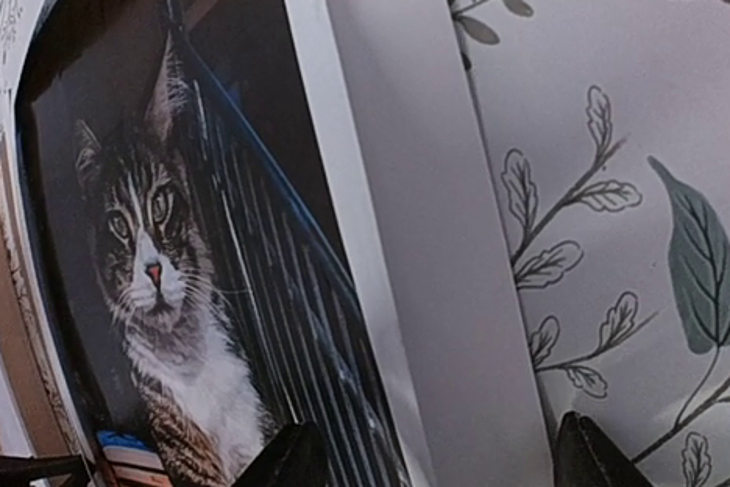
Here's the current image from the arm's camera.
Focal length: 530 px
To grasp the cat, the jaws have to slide left.
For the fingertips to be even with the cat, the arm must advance 4.3 cm.
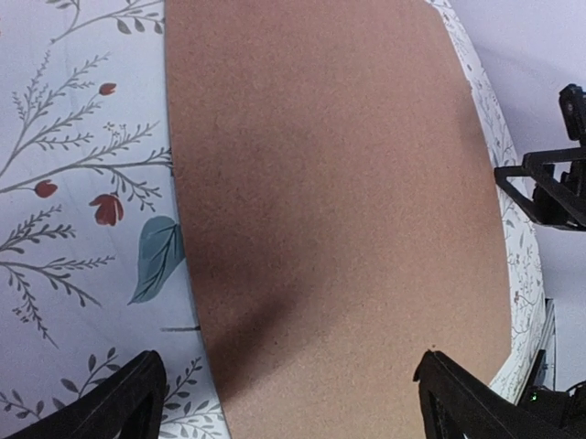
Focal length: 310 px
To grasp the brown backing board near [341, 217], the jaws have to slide right.
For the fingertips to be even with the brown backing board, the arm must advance 7.2 cm.
